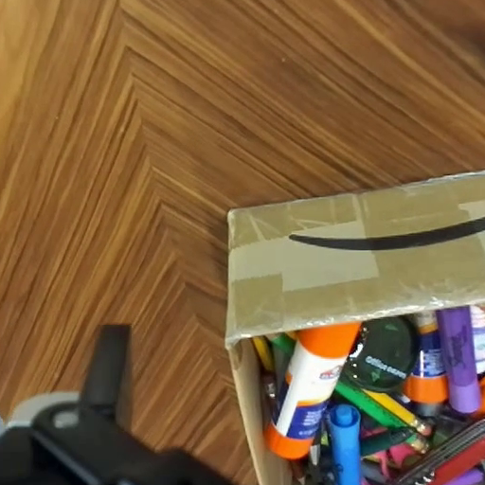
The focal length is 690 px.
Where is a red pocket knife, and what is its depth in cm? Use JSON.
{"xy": [450, 465], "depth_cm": 42.3}
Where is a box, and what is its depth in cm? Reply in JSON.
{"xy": [412, 257], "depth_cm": 33.2}
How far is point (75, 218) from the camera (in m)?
0.41
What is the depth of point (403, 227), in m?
0.35
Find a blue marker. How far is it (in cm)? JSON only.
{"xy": [345, 453], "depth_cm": 42.3}
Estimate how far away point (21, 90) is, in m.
0.36
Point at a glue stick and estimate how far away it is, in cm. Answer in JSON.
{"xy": [313, 389], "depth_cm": 35.7}
